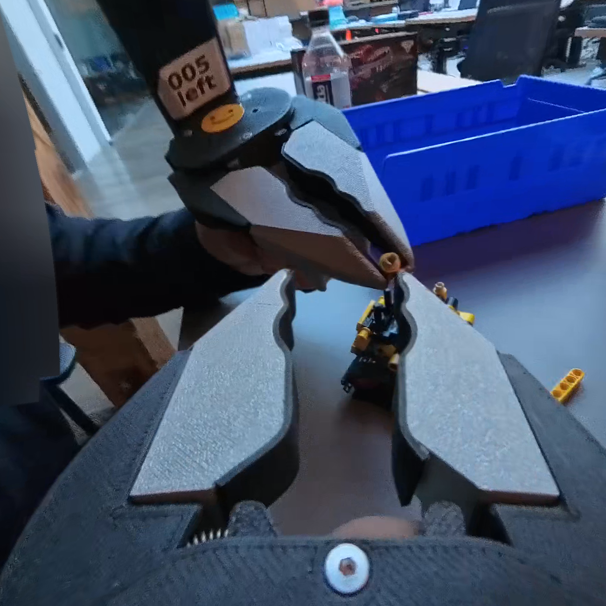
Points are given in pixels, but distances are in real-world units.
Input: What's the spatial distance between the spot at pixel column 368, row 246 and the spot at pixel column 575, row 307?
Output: About 9.0 inches.
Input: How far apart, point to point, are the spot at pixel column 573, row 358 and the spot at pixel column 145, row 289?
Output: About 13.9 inches.
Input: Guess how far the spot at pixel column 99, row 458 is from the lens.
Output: About 2.8 inches.
